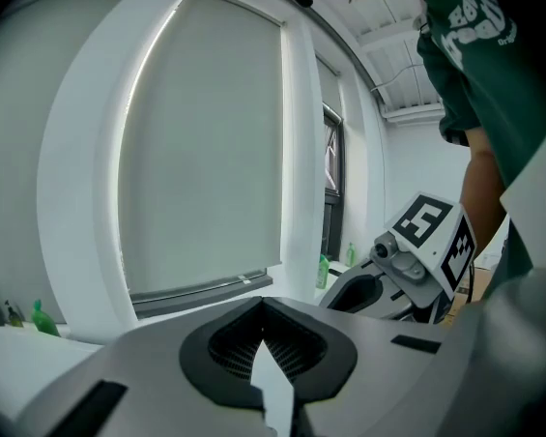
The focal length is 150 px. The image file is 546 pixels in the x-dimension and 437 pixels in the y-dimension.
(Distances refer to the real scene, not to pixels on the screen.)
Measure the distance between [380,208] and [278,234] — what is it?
1417 millimetres

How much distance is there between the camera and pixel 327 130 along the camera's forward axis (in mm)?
1321

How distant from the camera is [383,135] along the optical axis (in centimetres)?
165.0

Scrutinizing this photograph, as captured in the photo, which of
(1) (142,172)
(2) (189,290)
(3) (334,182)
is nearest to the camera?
(1) (142,172)

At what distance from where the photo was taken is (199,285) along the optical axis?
738 millimetres

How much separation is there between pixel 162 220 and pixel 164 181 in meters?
0.153

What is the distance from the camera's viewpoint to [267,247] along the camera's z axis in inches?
30.45

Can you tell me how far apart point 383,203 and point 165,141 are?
6.909ft

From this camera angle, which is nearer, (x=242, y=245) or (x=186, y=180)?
(x=186, y=180)

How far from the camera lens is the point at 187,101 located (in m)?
0.462

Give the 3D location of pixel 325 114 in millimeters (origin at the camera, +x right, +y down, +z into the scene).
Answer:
(484, -945, 1152)

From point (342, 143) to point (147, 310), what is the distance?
6.324ft

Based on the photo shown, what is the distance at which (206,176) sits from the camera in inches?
21.99

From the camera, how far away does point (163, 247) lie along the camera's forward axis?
0.474 meters

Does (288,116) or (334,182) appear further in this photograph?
(334,182)

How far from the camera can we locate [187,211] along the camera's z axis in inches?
20.72

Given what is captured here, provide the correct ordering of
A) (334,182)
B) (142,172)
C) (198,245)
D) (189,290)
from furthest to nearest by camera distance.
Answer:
(334,182) > (189,290) > (198,245) > (142,172)

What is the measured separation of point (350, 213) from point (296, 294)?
3.090ft

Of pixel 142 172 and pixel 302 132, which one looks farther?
pixel 302 132

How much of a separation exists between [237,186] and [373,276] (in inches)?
24.03

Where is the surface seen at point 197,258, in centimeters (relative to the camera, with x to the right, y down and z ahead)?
(-31.9, 17.0, 55.8)

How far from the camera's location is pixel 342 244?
136.7 cm

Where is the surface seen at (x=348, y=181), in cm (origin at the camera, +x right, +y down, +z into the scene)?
(72.2, -35.9, 131.4)
